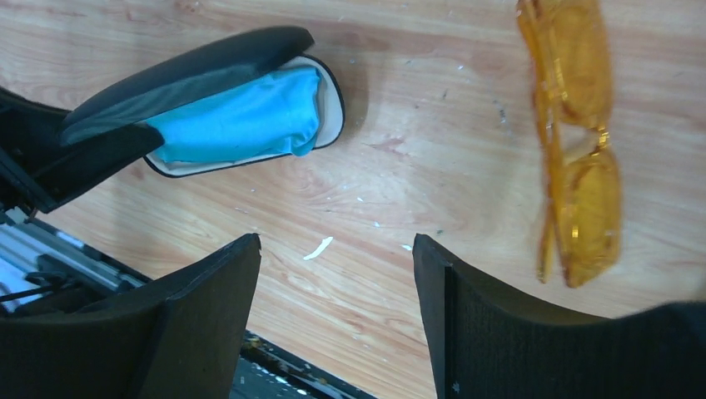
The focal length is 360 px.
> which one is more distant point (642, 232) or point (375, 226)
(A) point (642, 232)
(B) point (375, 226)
(B)
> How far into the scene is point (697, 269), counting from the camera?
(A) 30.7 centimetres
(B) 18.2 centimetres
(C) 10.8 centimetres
(B)
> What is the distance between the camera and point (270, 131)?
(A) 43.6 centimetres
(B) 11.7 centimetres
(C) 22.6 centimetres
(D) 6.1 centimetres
(C)
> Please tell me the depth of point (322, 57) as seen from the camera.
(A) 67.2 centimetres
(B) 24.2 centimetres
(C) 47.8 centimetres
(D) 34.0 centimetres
(B)
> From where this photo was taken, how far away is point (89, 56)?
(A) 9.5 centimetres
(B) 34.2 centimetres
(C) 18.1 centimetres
(B)
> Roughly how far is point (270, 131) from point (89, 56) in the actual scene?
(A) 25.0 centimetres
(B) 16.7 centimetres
(A)
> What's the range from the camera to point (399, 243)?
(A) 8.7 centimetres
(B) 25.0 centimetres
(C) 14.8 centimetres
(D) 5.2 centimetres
(B)
